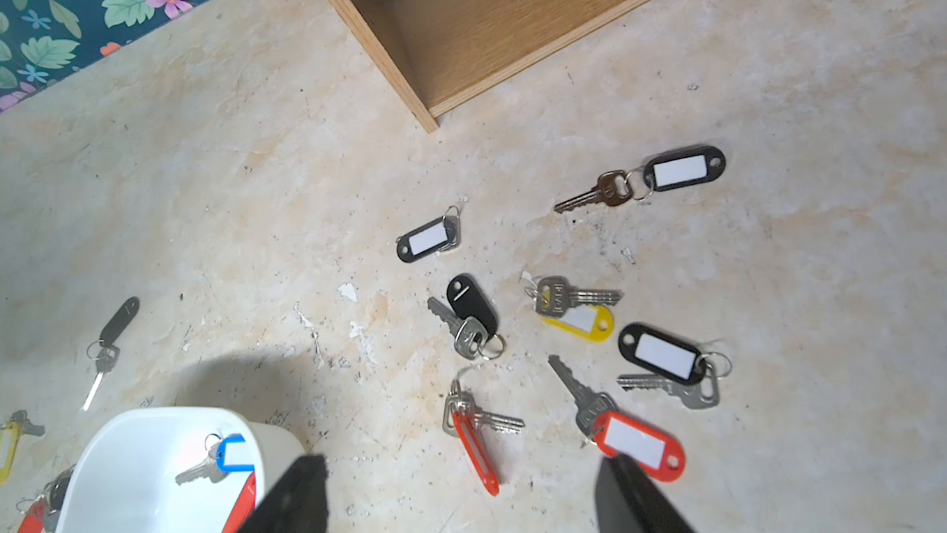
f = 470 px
- sideways alignment to the black tag at (661, 353): right by 12.2 centimetres
- lateral correction for the key at (610, 193): right
- the red tag at (629, 437) distance (gripper tips): 20.7 centimetres
